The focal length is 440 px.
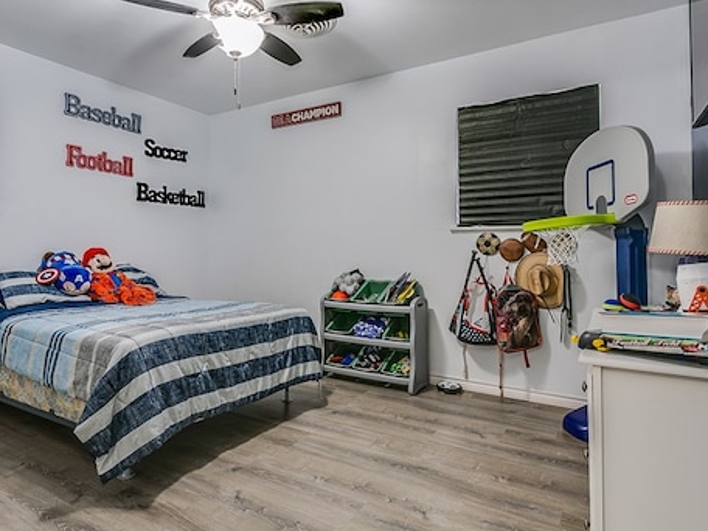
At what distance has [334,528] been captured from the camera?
5.72 ft

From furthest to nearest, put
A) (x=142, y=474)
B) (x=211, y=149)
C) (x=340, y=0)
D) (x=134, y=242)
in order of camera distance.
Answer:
(x=211, y=149) > (x=134, y=242) > (x=340, y=0) > (x=142, y=474)

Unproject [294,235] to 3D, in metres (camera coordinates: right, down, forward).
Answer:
(-0.59, -0.30, 4.24)

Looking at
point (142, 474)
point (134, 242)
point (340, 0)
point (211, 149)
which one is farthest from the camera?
point (211, 149)

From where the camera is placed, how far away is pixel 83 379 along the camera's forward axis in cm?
193

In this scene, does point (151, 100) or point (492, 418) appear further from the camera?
point (151, 100)

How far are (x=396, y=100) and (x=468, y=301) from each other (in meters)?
1.76

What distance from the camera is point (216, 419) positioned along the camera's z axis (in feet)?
9.29

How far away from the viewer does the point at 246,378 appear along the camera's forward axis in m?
2.51

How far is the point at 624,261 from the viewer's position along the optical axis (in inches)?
104

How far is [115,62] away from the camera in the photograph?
3337 millimetres

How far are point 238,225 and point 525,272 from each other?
9.11ft

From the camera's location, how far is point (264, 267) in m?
4.40

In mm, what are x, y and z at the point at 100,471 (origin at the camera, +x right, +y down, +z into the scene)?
(-1064, 856, 1809)

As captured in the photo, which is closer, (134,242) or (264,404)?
(264,404)

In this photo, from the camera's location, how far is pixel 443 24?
296 cm

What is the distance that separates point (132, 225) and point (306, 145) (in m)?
1.80

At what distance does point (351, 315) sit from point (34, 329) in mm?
2373

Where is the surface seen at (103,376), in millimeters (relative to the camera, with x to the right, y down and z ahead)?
(-1086, 477, 1848)

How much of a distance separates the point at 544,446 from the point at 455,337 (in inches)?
44.1

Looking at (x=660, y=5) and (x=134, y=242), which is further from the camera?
(x=134, y=242)

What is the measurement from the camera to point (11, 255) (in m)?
3.08

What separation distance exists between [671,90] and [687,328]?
2.39m
